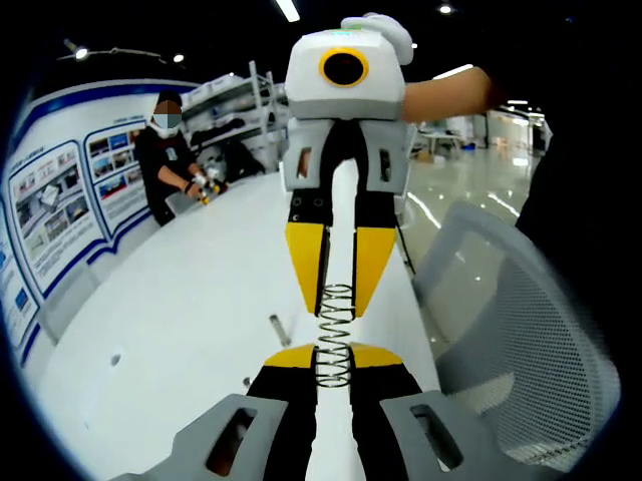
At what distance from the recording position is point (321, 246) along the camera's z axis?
10.8cm

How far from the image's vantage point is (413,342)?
252mm

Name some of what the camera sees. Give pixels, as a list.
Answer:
- spring (335, 335)
- mesh chair (502, 331)

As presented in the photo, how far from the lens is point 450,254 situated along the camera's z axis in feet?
0.925

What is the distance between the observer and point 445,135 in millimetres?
3716

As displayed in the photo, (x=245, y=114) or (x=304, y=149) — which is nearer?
(x=304, y=149)

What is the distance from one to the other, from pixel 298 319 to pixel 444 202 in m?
2.429

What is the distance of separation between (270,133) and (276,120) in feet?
0.927

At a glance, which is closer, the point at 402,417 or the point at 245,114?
the point at 402,417

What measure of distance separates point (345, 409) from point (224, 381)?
0.172 m

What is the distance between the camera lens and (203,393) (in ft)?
0.689

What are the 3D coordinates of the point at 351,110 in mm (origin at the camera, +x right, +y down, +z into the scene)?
(17, -89, 119)

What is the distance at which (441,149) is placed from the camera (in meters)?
4.120

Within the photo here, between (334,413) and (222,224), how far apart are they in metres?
0.771

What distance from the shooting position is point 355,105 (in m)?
0.114

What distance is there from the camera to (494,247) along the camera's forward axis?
208mm

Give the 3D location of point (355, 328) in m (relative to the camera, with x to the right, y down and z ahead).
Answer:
(0.043, 0.121, 0.293)

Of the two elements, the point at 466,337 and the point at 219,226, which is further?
the point at 219,226
